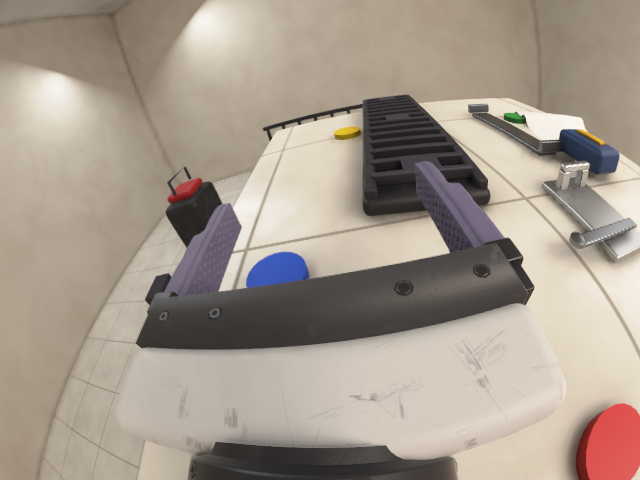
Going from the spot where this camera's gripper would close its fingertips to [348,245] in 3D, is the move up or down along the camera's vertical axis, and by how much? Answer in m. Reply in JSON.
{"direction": "down", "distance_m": 0.031}

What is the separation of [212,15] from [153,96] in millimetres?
1085

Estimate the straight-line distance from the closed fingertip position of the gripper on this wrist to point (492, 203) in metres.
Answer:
0.186

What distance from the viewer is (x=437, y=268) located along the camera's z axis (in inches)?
2.39

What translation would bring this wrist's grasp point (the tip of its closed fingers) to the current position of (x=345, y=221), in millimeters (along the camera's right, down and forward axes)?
(24, 8, 105)

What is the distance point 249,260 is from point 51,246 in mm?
2024

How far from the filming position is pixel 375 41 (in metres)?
1.903

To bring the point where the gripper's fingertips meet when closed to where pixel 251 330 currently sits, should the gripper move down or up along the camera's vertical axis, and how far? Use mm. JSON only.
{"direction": "down", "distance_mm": 48}

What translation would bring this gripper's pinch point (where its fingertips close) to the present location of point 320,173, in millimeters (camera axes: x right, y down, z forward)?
(-1, -68, 209)

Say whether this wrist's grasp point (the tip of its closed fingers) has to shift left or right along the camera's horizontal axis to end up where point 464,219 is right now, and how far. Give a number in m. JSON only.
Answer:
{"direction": "right", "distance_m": 0.055}

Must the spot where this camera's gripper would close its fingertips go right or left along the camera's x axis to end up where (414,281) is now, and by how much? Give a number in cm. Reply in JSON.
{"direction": "right", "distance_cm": 2.1}

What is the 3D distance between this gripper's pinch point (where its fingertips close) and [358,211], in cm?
12.0

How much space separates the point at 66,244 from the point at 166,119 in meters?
1.741

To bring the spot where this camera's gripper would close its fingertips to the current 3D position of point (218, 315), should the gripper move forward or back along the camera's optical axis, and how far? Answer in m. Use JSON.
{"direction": "back", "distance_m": 0.085}

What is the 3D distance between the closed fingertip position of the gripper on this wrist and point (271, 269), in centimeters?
8.9

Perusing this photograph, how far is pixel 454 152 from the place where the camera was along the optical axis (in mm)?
249

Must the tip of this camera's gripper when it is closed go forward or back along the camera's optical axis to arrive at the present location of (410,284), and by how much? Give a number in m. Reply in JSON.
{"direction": "back", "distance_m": 0.092}

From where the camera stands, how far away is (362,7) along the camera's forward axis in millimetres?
1689

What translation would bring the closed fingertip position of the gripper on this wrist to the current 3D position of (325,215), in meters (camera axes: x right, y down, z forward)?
(0.004, 0.000, 0.122)

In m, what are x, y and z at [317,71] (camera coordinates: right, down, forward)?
(-0.024, -1.592, 2.115)
